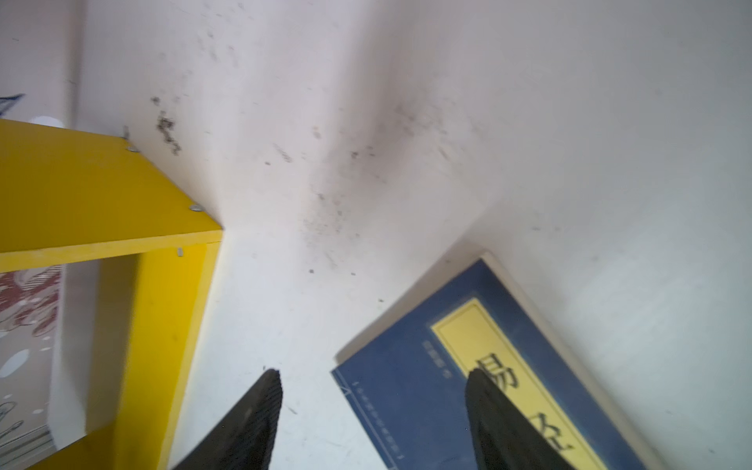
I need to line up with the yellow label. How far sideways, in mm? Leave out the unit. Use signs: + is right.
50

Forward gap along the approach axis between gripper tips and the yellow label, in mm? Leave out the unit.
28

